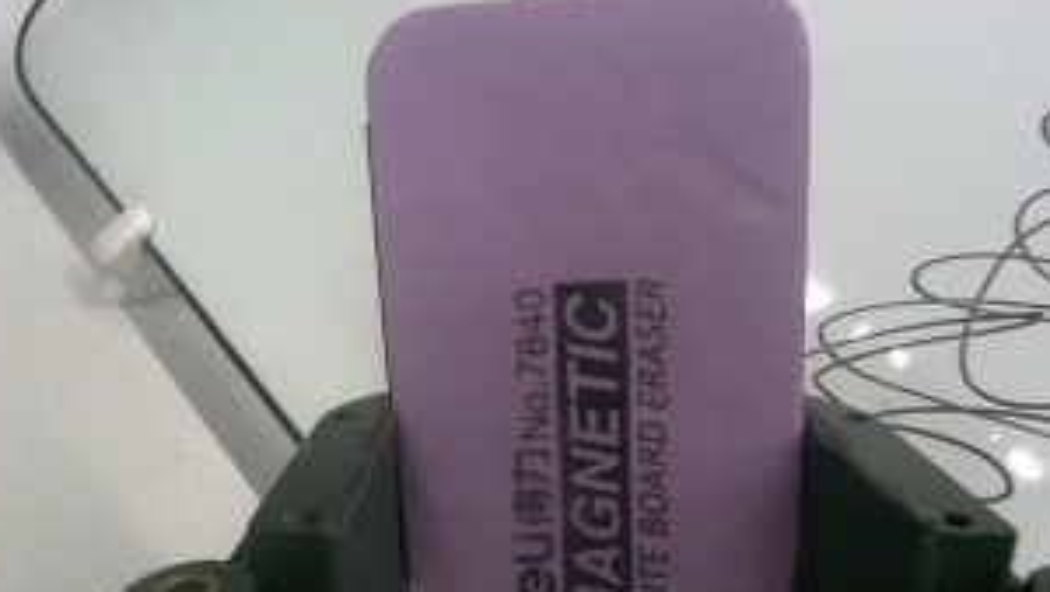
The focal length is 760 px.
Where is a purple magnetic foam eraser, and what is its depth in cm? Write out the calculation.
Location: (589, 120)
Opposite edges: (397, 409), (799, 409)
Span in pixels = 799 - 397 = 402 px
Actual span ≈ 4.7 cm
Distance from the camera = focal length * actual span / span in pixels = 760 * 4.7 / 402 = 8.9 cm
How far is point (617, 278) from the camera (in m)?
0.08
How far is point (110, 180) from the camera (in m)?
0.26
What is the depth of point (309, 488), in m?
0.08
